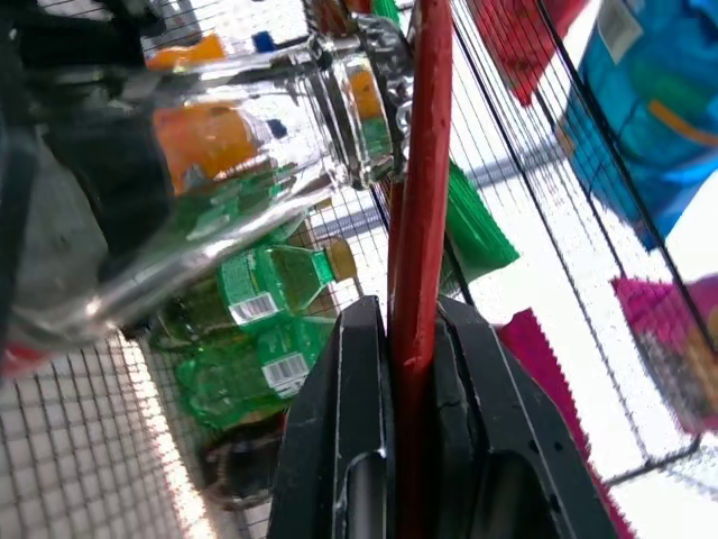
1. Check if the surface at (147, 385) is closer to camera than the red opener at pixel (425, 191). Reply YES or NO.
NO
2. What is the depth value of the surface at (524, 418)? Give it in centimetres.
6.2
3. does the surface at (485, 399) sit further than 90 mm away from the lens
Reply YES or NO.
NO
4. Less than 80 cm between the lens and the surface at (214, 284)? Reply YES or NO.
YES
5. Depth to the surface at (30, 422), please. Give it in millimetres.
192
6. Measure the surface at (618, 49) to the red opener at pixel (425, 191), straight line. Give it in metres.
0.304
